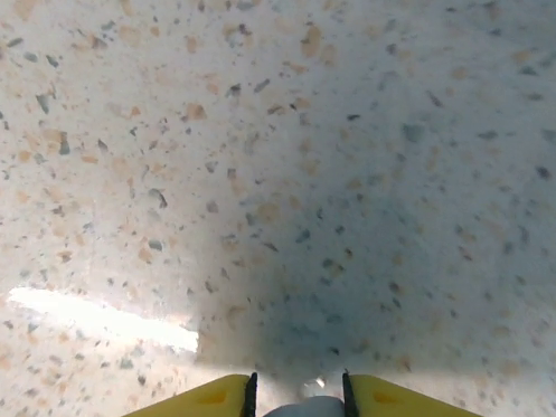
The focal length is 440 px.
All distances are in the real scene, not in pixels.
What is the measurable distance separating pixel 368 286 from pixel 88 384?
2.82 inches

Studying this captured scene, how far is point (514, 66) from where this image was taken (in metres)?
0.081

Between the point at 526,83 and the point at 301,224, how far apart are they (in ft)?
0.166

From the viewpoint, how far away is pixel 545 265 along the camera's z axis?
9.0cm

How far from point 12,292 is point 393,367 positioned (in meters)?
0.089

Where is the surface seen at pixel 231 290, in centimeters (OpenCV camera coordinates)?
(-1.0, 1.8, 9.7)

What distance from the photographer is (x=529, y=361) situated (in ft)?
0.313

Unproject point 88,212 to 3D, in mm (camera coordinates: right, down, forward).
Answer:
(-40, 1, 95)

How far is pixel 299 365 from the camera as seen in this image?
0.328 feet

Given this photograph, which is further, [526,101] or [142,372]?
[142,372]

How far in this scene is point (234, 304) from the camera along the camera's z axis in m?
0.097

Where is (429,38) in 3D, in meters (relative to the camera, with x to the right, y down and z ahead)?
(0.028, -0.031, 0.081)

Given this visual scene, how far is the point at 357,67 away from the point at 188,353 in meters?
0.073

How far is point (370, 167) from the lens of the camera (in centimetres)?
8.8

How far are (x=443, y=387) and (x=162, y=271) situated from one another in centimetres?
7.0

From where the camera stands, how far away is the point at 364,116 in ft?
0.281

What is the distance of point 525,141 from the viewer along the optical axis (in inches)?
3.32

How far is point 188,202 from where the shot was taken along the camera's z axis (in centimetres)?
9.2

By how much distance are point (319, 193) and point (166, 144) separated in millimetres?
33
